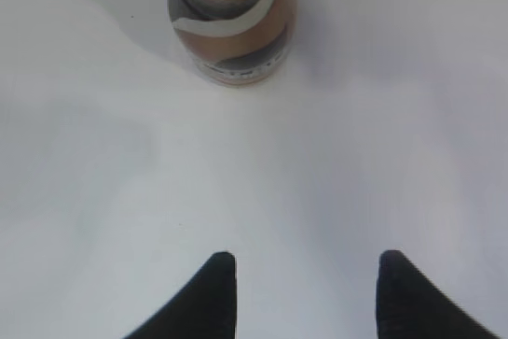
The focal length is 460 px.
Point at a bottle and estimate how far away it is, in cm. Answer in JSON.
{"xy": [230, 1], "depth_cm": 15.4}
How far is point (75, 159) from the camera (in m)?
0.273
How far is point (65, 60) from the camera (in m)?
0.271
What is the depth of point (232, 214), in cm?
28.3
